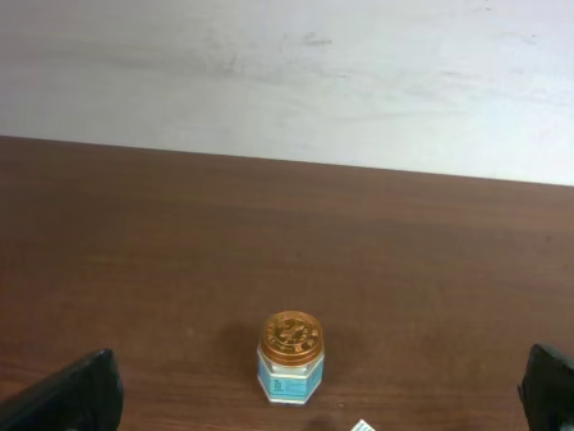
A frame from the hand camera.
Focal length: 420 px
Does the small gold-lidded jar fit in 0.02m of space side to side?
nope
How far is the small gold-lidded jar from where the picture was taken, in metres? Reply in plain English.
It's about 0.260m away.
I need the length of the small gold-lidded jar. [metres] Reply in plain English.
Roughly 0.060m.
